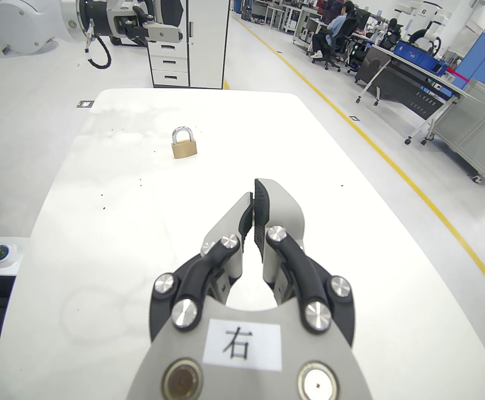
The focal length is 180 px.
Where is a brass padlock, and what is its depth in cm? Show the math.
Location: (182, 149)
Endpoints: (171, 144), (194, 139)
Span in pixels = √((194 - 171)² + (144 - 139)²) = 24 px
Real span ≈ 4.1 cm
Distance = focal length × real span / span in pixels = 180 × 4.1 / 24 = 30.7 cm
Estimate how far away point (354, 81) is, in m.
3.335
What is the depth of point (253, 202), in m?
0.114
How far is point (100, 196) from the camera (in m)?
0.277
